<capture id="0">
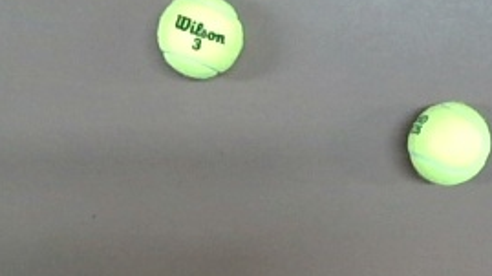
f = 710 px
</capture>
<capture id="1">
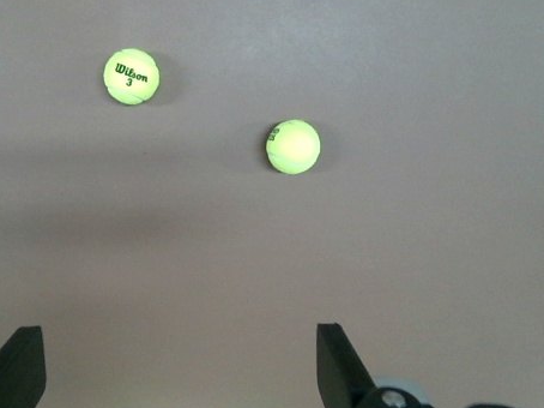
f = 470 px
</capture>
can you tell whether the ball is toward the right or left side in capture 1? left
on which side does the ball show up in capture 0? right
